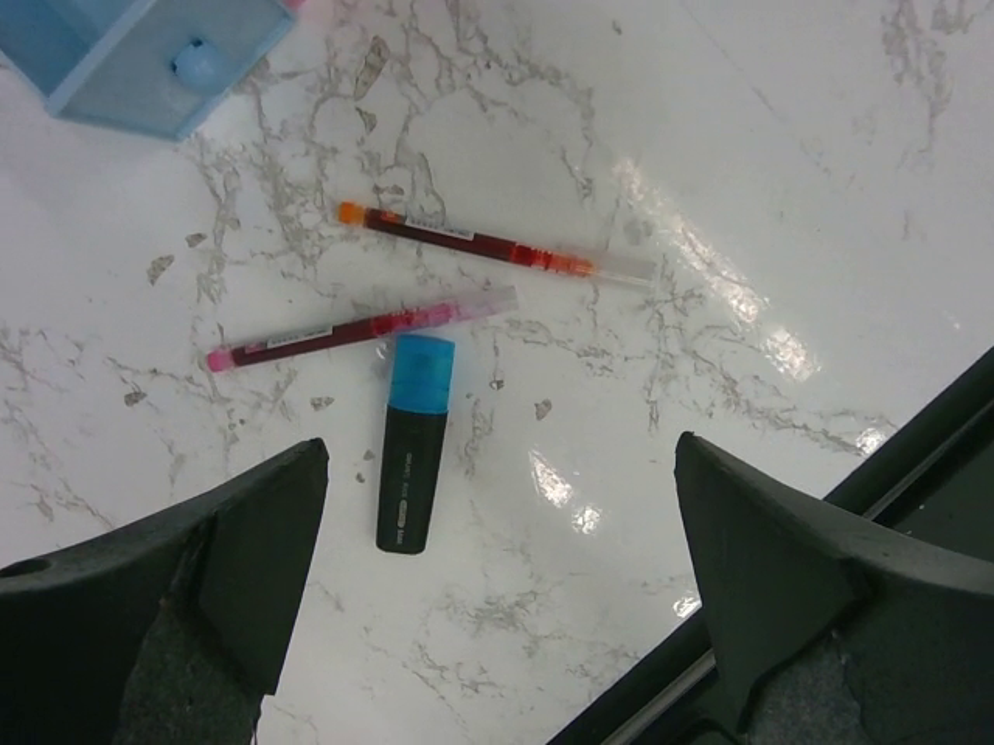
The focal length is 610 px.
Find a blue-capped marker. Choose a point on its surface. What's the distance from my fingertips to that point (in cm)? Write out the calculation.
Where the fingertips would meet: pixel (499, 451), depth: about 14.9 cm
Blue-capped marker: pixel (423, 360), depth: about 26.9 cm
Forward = object depth - fingertip depth = 26.9 - 14.9 = 12.0 cm
Right of the fingertips: about -3.5 cm
Down from the fingertips: about -2.5 cm
Distance = sqrt(forward^2 + right^2 + down^2) = sqrt(12.0^2 + (-3.5)^2 + (-2.5)^2) = 12.7 cm
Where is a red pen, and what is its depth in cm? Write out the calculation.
Position in the image: (482, 303)
Opposite edges: (206, 361), (516, 296)
Span in pixels = sqrt((516 - 206)^2 + (361 - 296)^2) = 317 px
True span: about 14.2 cm
Depth = focal length * true span / span in pixels = 610 * 14.2 / 317 = 27.3 cm
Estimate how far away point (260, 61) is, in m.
0.252
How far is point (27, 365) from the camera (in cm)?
27.3
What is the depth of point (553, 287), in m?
0.280
